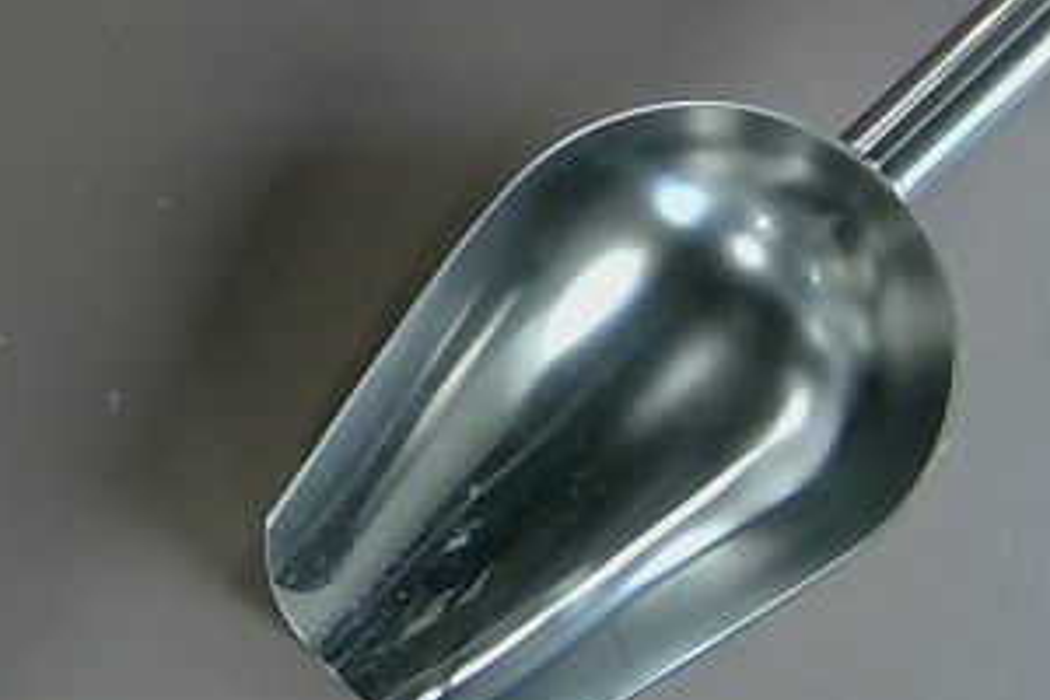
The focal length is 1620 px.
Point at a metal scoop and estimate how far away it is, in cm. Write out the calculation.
Position in the image: (659, 397)
Endpoints: (637, 108), (944, 415)
Size in the image = sqrt((944 - 637)^2 + (415 - 108)^2) = 434 px
Actual size: about 8.2 cm
Depth = focal length * actual size / size in the image = 1620 * 8.2 / 434 = 30.6 cm
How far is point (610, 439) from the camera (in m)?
0.331
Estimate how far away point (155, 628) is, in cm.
33.8
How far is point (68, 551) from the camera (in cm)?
33.9
